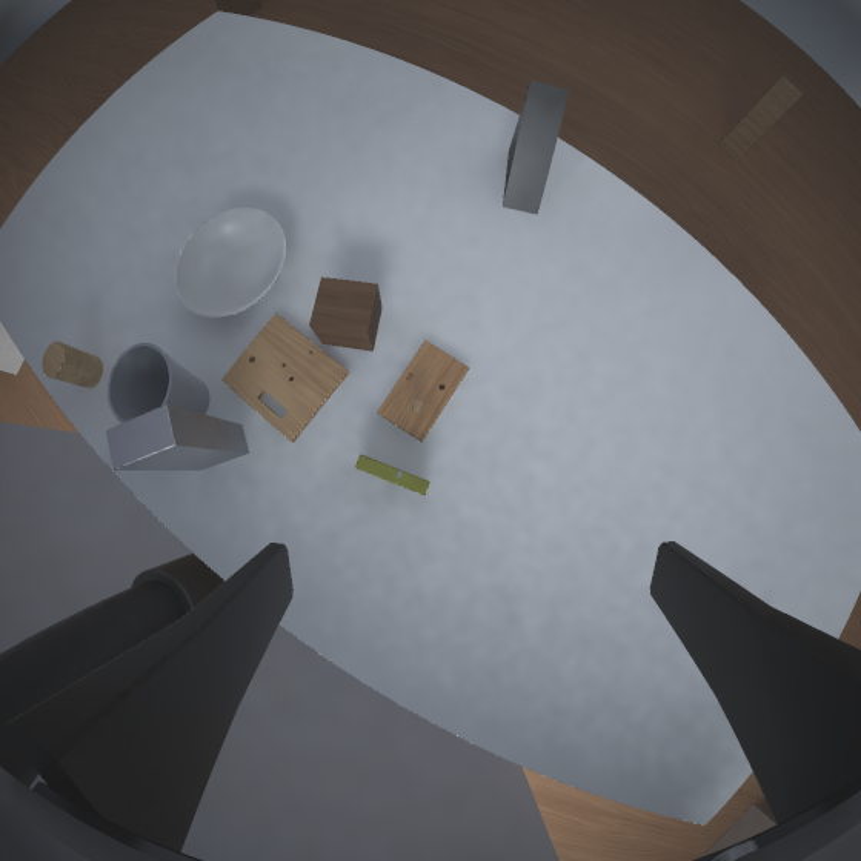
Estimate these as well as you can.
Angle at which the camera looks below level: 85°
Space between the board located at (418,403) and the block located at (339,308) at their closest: 0.04 m
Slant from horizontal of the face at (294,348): 0°
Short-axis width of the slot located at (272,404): 0.01 m
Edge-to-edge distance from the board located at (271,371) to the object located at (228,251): 0.02 m
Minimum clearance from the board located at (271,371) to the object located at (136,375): 0.02 m
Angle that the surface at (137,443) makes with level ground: 0°
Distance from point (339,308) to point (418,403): 0.11 m
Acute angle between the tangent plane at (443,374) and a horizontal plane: 0°
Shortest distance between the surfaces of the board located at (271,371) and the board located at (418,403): 0.05 m
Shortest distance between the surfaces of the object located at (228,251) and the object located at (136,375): 0.05 m
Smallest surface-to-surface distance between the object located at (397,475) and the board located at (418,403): 0.03 m
